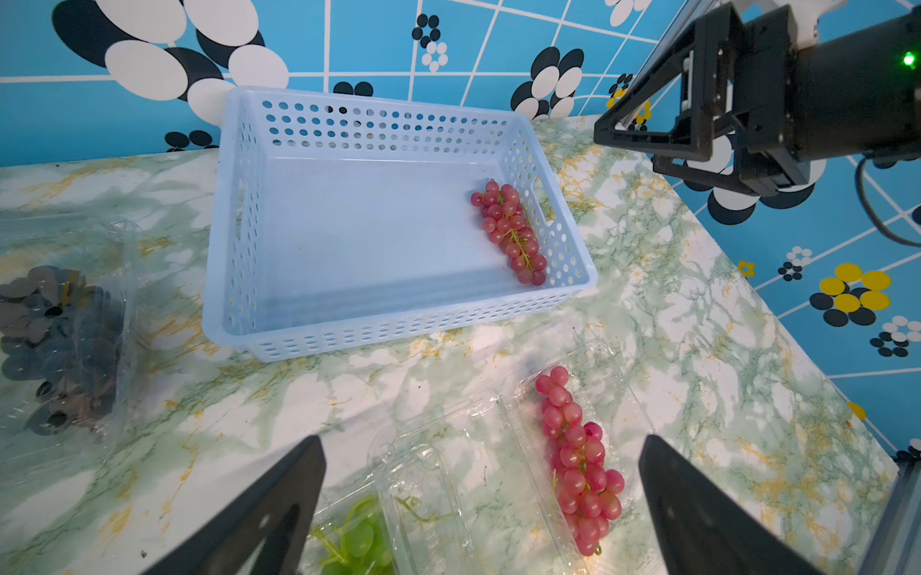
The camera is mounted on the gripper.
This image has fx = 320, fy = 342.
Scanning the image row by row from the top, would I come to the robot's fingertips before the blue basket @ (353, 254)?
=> Nope
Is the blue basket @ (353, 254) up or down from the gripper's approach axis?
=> down
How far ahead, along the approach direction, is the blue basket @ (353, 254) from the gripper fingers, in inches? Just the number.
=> 10.6
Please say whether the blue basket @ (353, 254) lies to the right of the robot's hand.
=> Nope
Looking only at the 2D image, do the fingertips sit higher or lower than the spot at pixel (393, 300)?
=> Lower
